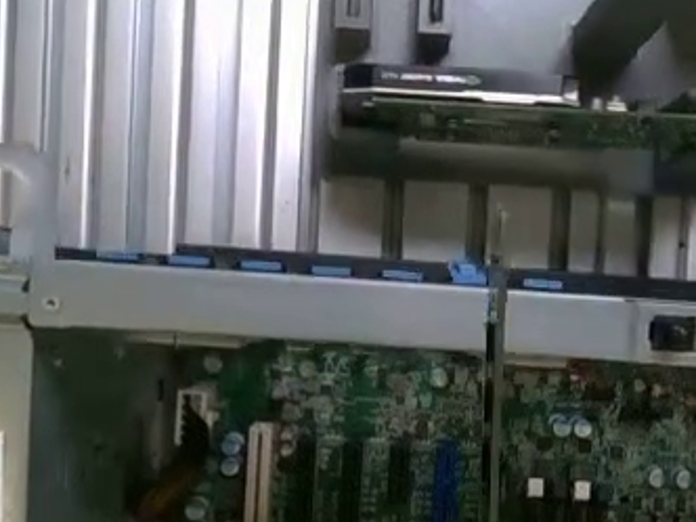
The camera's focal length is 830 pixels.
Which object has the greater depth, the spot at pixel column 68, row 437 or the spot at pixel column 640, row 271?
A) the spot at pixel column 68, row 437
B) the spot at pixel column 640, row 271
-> B) the spot at pixel column 640, row 271
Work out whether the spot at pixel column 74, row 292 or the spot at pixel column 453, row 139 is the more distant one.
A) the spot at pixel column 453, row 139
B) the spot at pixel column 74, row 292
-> A) the spot at pixel column 453, row 139
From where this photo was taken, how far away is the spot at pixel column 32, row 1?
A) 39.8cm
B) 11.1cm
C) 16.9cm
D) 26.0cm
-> A) 39.8cm
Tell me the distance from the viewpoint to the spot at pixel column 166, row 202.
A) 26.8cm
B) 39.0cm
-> B) 39.0cm
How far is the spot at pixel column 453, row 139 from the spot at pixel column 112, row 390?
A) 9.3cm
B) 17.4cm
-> B) 17.4cm
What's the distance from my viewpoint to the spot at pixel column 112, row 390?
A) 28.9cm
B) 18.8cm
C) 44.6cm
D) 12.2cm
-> A) 28.9cm
